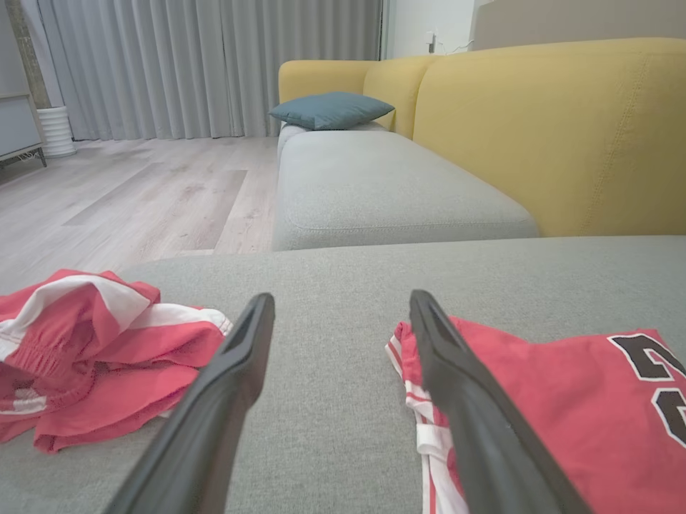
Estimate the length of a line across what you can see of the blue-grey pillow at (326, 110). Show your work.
Physical span ≈ 64.7 cm
Opposite edges: (269, 112), (393, 109)
Apparent span = sqrt((393 - 269)^2 + (112 - 109)^2) = 124 px
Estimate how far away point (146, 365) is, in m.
0.282
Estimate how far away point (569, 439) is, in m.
0.206
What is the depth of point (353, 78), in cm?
261.5
